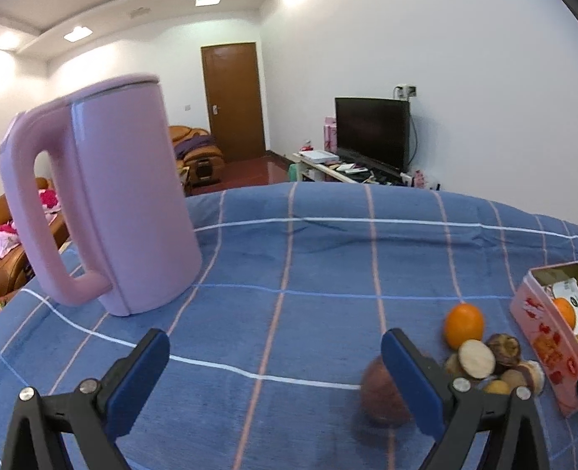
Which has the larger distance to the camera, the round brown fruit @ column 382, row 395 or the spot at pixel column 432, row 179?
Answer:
The spot at pixel column 432, row 179.
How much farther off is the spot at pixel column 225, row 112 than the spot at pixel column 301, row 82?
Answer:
1.105 metres.
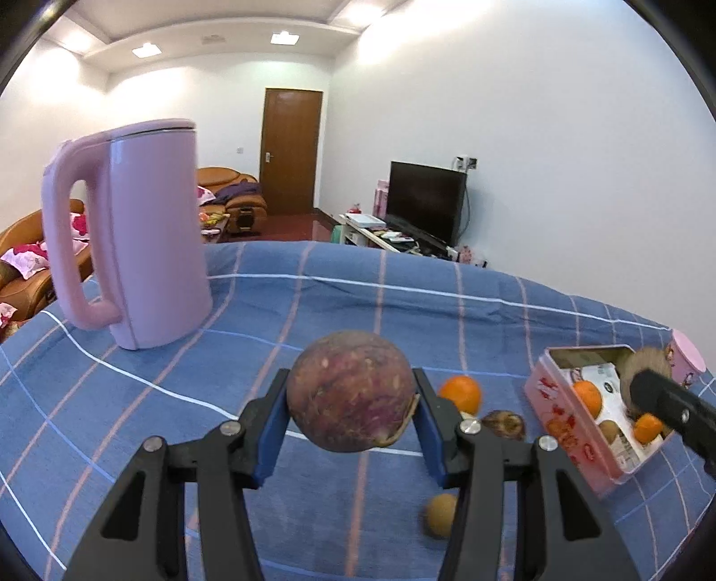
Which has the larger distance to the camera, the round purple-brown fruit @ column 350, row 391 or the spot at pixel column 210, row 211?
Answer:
The spot at pixel column 210, row 211.
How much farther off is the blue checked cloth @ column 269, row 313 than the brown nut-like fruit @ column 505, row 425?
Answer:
0.125 metres.
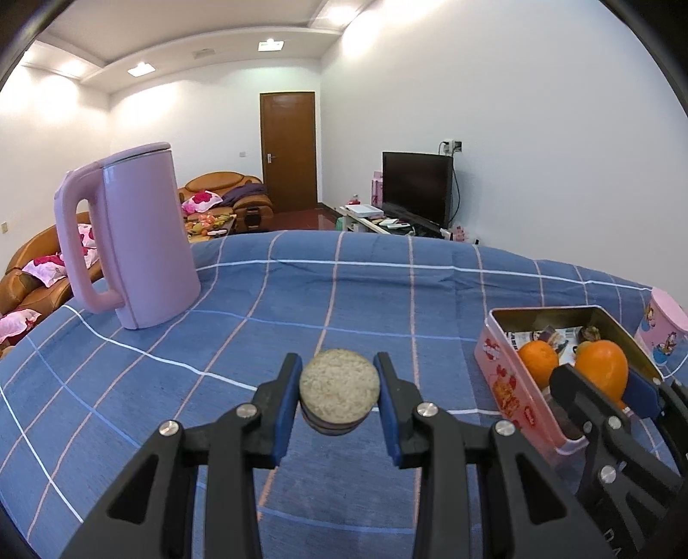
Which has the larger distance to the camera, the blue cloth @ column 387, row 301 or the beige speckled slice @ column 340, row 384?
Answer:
The blue cloth.
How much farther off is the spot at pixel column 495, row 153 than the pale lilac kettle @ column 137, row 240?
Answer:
0.845 metres.
